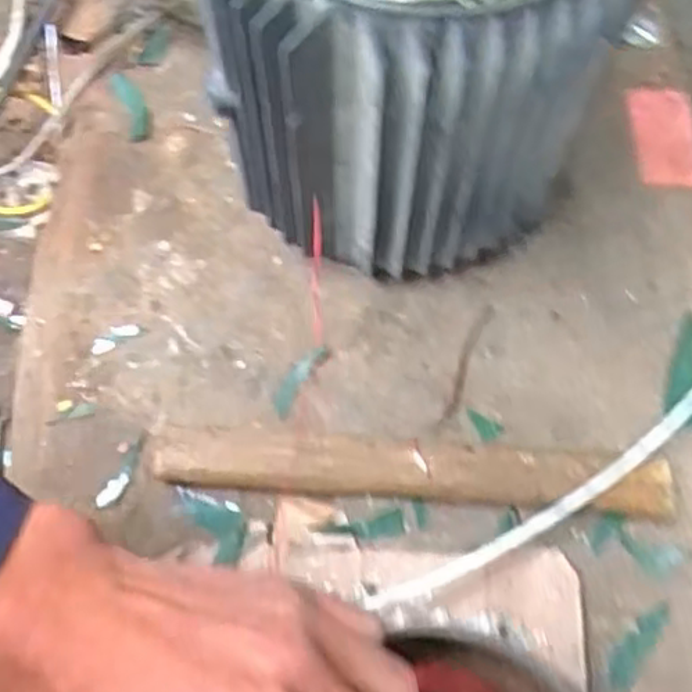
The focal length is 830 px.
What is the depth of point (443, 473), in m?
0.508
